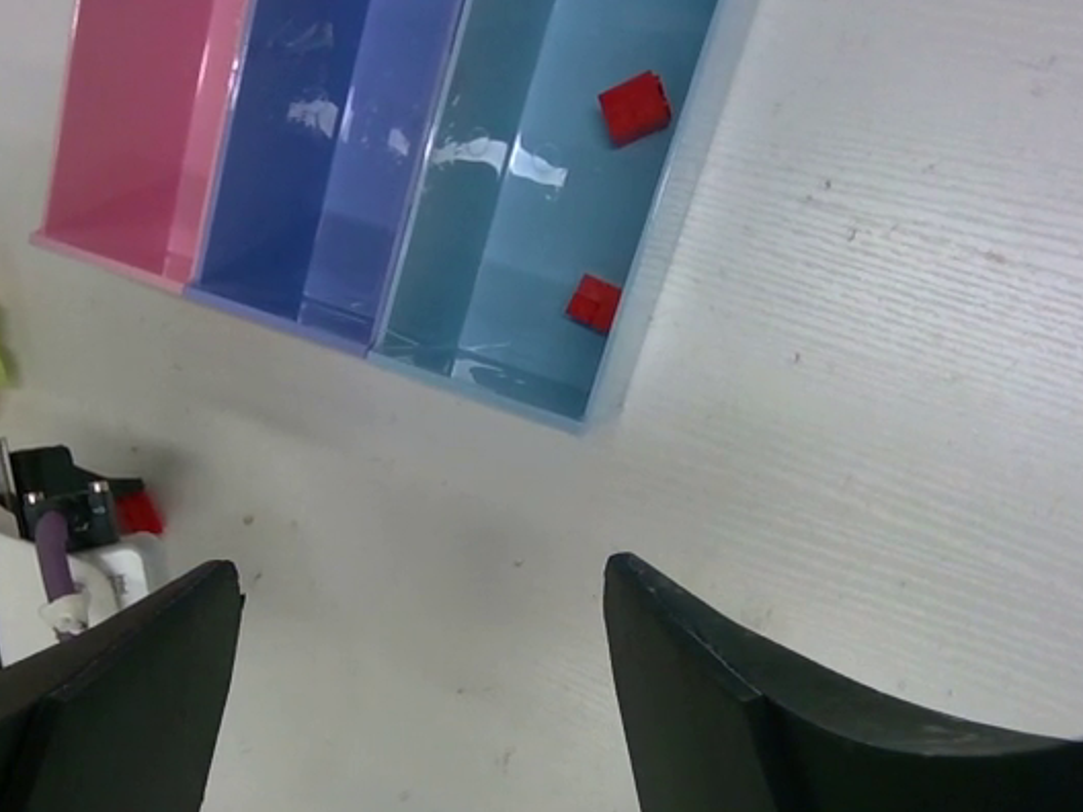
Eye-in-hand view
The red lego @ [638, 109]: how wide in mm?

20 millimeters

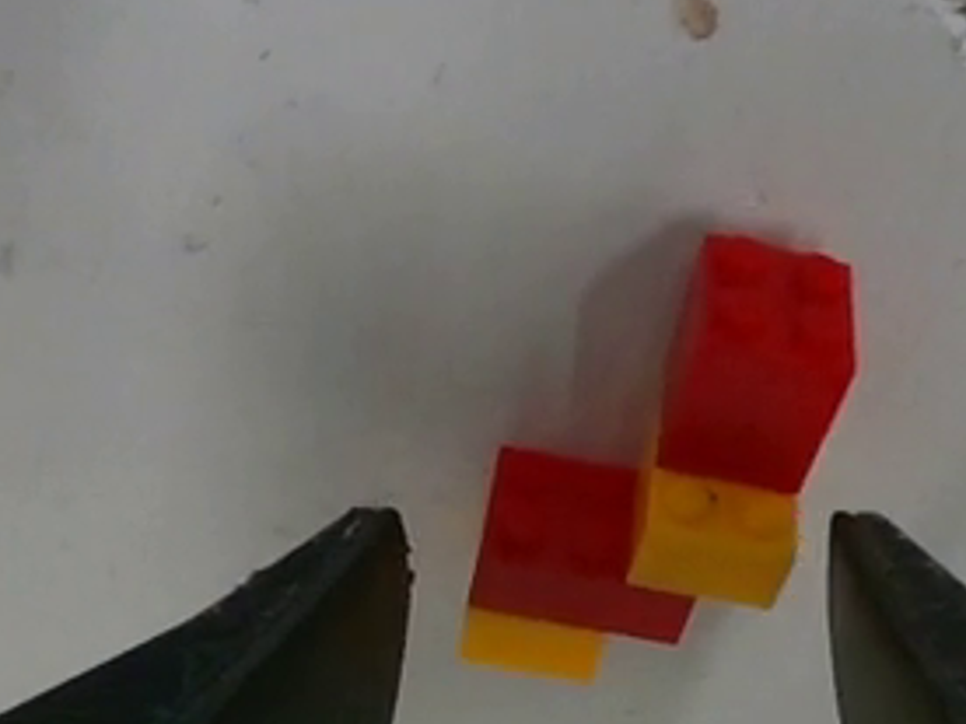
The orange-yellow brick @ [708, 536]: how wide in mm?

17 millimeters

